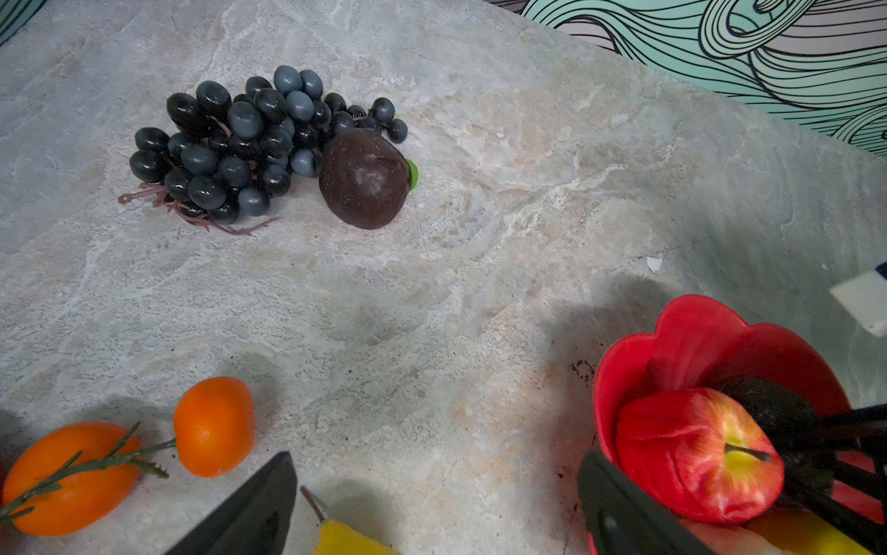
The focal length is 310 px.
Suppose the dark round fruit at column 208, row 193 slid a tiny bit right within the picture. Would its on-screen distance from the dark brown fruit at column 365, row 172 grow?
no
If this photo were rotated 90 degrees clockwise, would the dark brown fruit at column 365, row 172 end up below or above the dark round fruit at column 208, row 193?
below
